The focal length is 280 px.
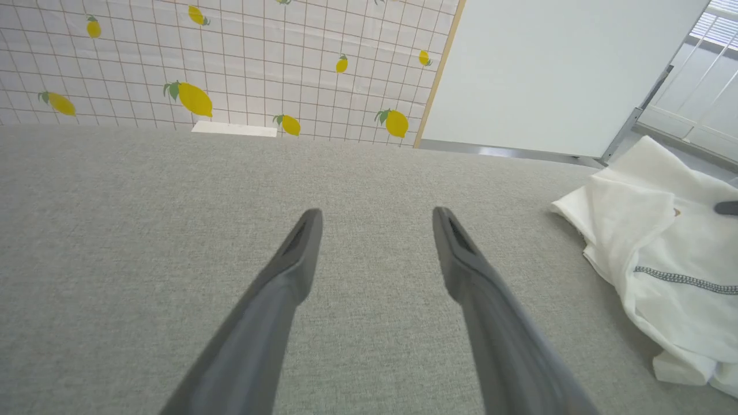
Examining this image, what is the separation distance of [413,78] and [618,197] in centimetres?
67.8

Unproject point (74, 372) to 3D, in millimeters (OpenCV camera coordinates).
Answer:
(-155, 92, 137)

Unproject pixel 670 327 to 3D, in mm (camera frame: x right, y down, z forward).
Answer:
(240, 103, 211)

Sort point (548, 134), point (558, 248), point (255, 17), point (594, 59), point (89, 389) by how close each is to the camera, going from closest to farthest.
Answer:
point (89, 389) < point (558, 248) < point (255, 17) < point (594, 59) < point (548, 134)

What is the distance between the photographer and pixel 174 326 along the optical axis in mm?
165

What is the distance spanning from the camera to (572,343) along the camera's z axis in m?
0.21

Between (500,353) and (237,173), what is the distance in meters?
0.29

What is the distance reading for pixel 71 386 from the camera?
0.435 ft

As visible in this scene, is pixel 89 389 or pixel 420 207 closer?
pixel 89 389

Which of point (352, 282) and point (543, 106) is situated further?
point (543, 106)

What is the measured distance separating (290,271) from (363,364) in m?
0.12

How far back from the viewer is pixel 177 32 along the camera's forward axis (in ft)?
2.20

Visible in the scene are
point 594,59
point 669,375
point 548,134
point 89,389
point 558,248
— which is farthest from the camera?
point 548,134

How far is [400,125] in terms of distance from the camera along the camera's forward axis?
94.3 centimetres

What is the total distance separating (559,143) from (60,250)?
1645mm

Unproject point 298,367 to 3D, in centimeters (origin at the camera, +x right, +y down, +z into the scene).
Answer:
(-4.0, 9.8, 16.1)

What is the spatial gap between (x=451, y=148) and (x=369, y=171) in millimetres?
988

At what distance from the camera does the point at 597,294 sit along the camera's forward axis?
0.25 metres

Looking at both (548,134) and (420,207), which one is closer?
(420,207)

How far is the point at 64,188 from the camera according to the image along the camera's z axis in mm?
233

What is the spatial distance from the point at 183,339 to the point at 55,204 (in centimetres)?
17.8

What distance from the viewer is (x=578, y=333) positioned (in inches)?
8.43

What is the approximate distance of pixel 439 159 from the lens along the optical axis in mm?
422
